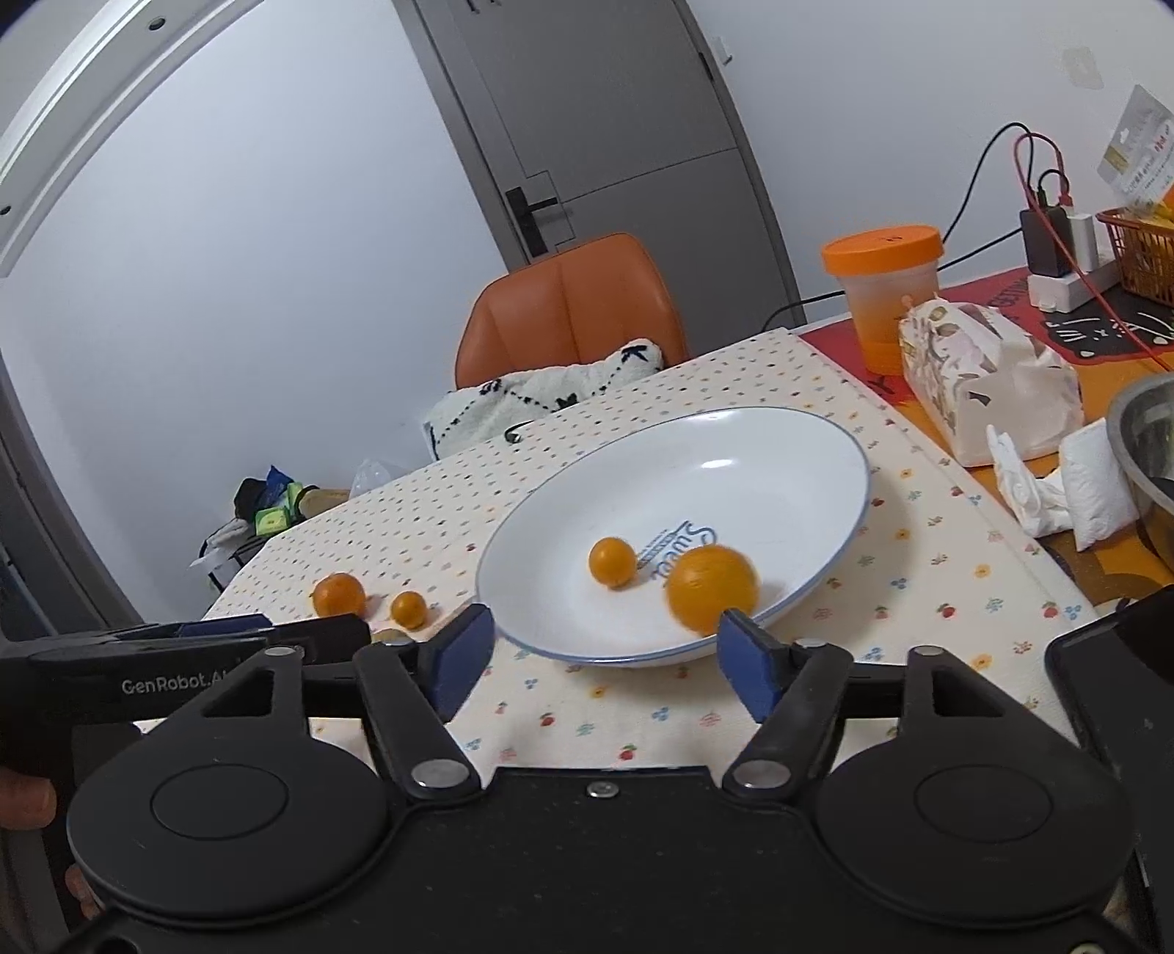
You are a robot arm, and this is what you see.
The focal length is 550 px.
If x were measured rightward from the left edge, which of the white plate located at [772, 485] and the image centre would have the higher x, the centre or the object?
A) the object
B) the centre
A) the object
With 12 o'clock as straight ahead, which is closer to the direction of the white plate located at [772, 485] for a viewer at the camera looking where it looks: 9 o'clock or 3 o'clock?
A) 9 o'clock
B) 3 o'clock
B) 3 o'clock
